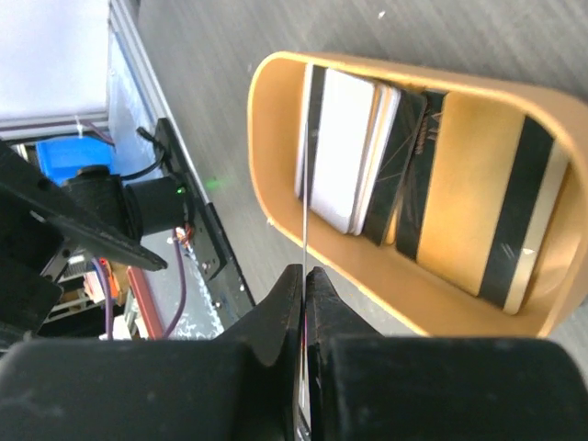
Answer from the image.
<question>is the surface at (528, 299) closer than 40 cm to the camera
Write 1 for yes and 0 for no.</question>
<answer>1</answer>
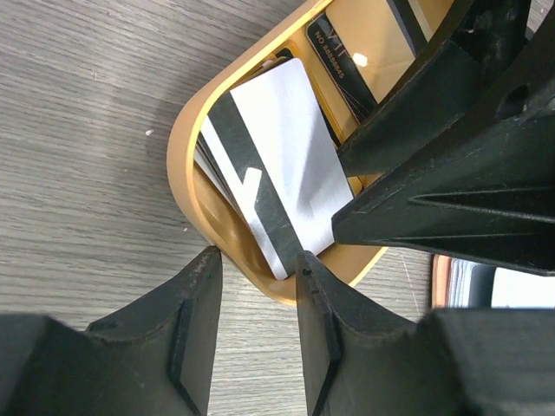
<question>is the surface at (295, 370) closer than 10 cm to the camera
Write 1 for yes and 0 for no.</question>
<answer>0</answer>
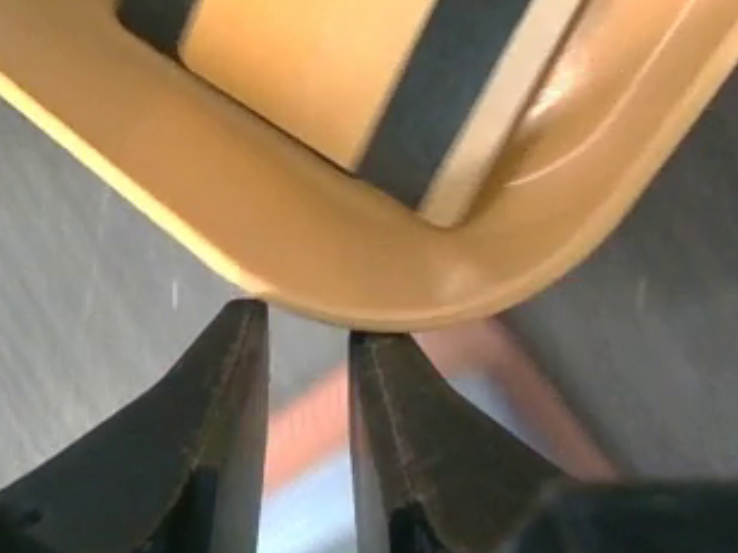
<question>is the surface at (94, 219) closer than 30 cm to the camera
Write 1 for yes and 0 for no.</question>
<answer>1</answer>
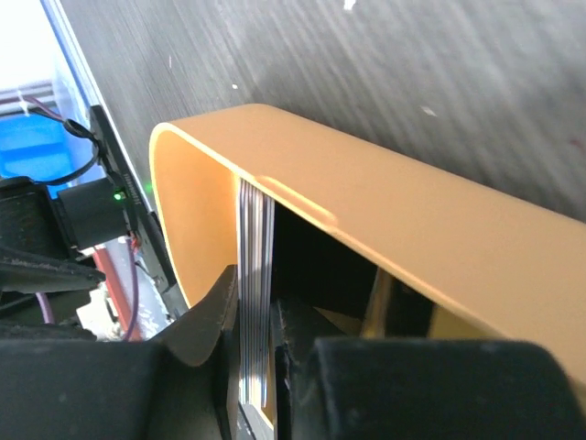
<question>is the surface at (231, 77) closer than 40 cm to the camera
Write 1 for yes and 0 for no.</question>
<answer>1</answer>
